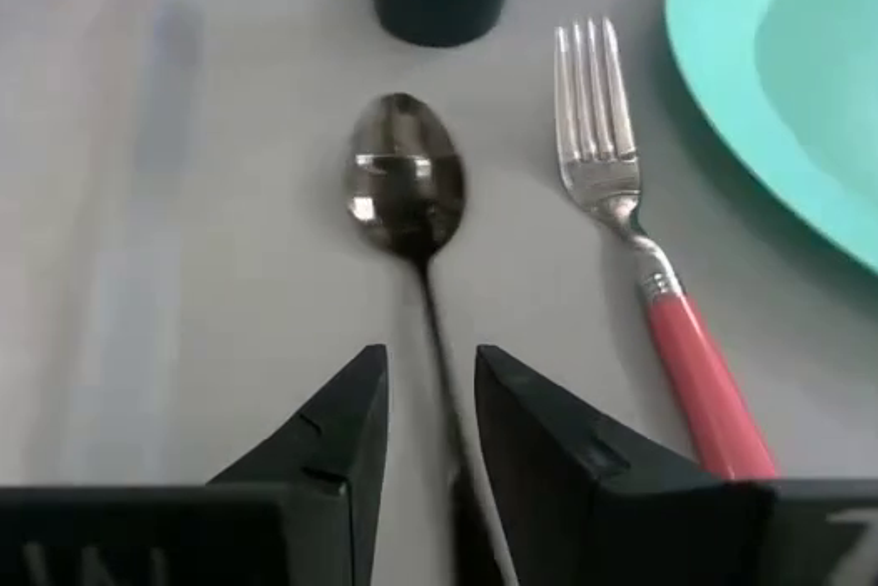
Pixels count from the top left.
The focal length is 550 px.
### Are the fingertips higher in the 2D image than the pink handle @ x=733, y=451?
yes

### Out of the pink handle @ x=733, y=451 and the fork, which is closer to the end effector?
the pink handle

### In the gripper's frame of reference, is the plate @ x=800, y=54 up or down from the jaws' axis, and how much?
6.6 cm up

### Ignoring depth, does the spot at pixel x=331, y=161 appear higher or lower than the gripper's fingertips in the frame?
higher

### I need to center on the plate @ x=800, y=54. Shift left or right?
right

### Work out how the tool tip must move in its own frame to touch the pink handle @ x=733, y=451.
7.9 cm right, 3.4 cm down, 2.0 cm forward

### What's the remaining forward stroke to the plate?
14.5 cm

